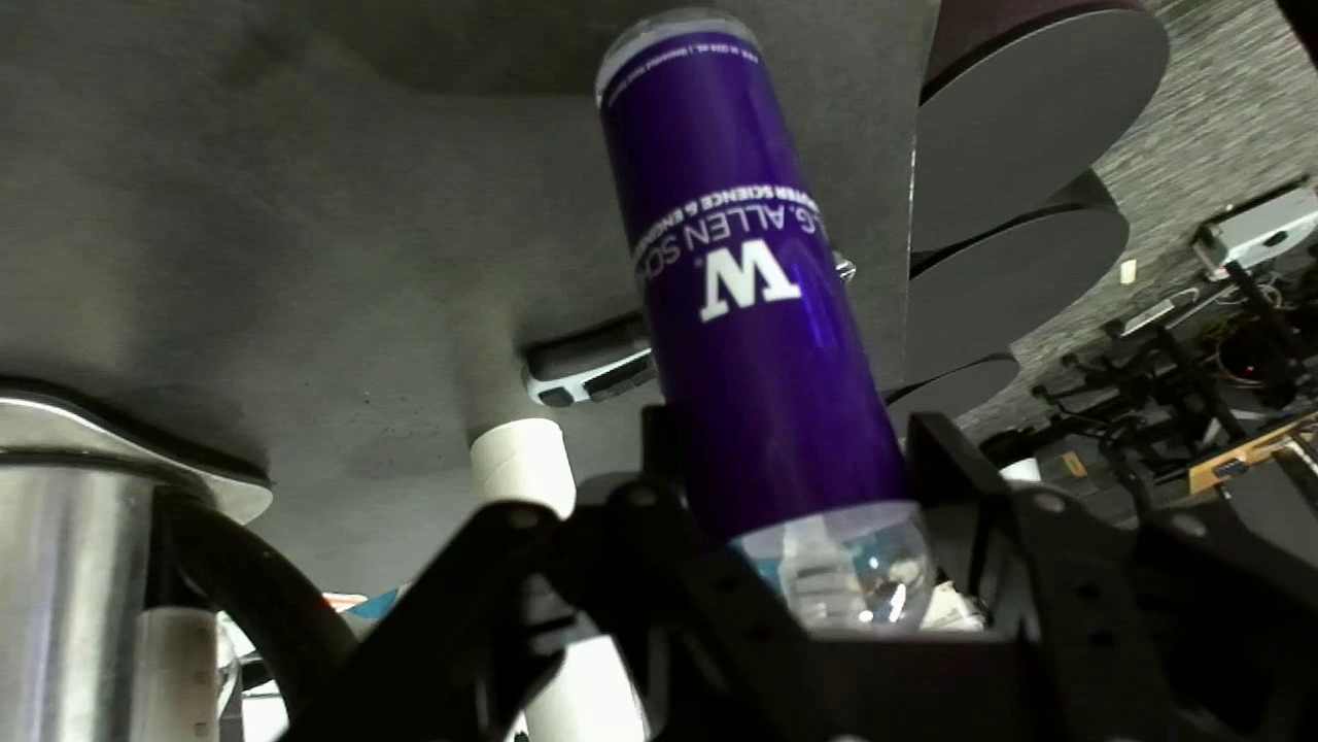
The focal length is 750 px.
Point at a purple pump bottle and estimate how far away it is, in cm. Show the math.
Position in the image: (752, 310)
Edges: (657, 367), (849, 301)
Apparent size = sqrt((849 - 657)^2 + (367 - 301)^2) = 203 px
Physical size ≈ 4.4 cm
Depth = focal length * physical size / apparent size = 750 * 4.4 / 203 = 16.3 cm
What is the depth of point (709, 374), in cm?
15.0
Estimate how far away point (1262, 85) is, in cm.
217.1
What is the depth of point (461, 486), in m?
0.474
